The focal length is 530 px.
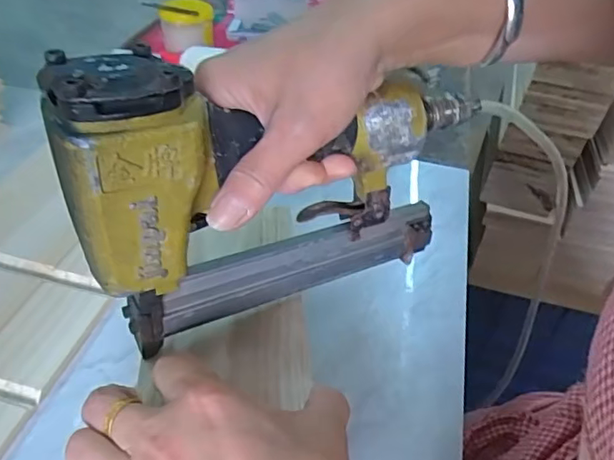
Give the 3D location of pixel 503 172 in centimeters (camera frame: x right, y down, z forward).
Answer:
(28.1, -8.2, 76.1)

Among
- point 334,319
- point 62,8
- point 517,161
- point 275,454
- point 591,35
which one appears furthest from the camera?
point 62,8

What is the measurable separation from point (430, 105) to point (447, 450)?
22.4cm

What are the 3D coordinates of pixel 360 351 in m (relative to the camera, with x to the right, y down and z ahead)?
(0.040, 0.091, 0.399)

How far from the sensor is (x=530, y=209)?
0.78m

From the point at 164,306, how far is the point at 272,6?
0.72 m

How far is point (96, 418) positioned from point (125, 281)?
6.6cm

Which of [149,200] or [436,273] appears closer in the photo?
[149,200]

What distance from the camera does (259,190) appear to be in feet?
0.82

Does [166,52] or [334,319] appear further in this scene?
[166,52]

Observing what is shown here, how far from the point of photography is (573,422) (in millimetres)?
367

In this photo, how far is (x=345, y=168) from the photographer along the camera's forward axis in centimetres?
28.4

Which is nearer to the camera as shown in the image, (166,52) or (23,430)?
(23,430)

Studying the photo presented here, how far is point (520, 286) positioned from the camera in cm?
83.9

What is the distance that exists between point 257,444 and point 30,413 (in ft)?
0.66

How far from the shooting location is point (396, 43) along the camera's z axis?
0.26 m

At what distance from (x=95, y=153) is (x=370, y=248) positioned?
0.670 ft

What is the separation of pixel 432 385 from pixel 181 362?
0.20m

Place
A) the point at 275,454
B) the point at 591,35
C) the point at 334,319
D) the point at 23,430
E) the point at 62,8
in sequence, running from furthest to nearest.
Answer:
the point at 62,8, the point at 334,319, the point at 23,430, the point at 591,35, the point at 275,454

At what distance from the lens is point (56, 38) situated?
832mm

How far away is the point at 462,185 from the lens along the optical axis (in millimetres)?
574

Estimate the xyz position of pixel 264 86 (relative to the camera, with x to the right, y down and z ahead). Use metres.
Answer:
(-0.020, -0.067, 0.247)

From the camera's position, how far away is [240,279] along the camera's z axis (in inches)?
12.36
